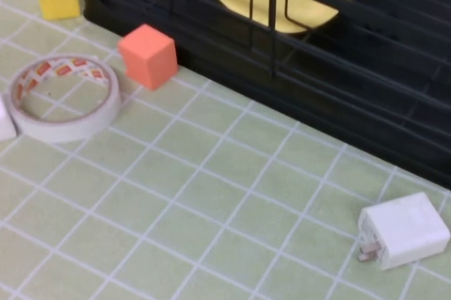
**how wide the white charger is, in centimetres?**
6.8 centimetres.

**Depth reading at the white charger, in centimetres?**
43.8 centimetres.

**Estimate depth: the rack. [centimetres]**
55.3 centimetres.

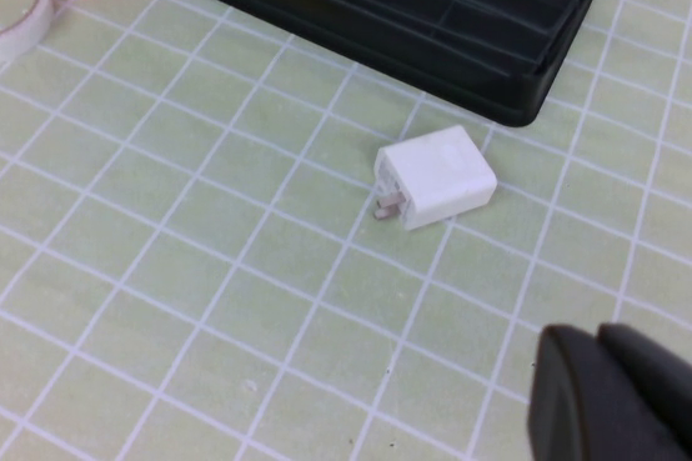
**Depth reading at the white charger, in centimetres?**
43.4 centimetres.

